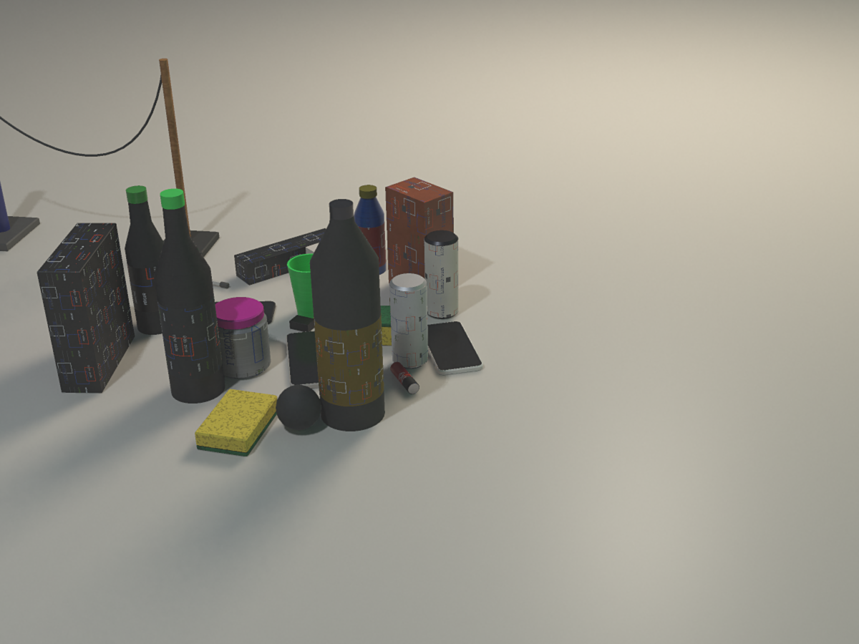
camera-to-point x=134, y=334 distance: 171 cm
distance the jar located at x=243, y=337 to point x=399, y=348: 23 cm
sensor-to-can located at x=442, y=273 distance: 171 cm
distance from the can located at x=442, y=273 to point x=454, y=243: 5 cm
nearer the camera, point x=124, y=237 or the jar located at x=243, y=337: The jar located at x=243, y=337
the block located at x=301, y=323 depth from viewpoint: 172 cm
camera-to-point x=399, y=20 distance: 349 cm
